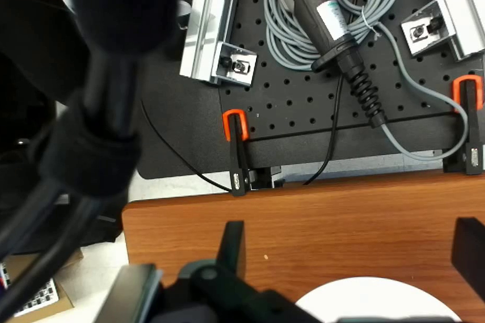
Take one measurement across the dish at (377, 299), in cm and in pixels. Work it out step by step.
Real span ≈ 13.5 cm
Edges: (297, 300), (436, 298)
Apparent span = sqrt((436 - 297)^2 + (300 - 298)^2) = 139 px
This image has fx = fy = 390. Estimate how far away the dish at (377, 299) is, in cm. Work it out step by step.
Distance from the camera = focal length * real span / apparent span = 390 * 13.5 / 139 = 37.9 cm
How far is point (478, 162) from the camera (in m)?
0.411
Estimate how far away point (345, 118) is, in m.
0.475
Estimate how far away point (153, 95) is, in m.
0.532
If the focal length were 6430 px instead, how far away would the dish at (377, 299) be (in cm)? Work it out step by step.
Distance from the camera = focal length * real span / apparent span = 6430 * 13.5 / 139 = 624.5 cm
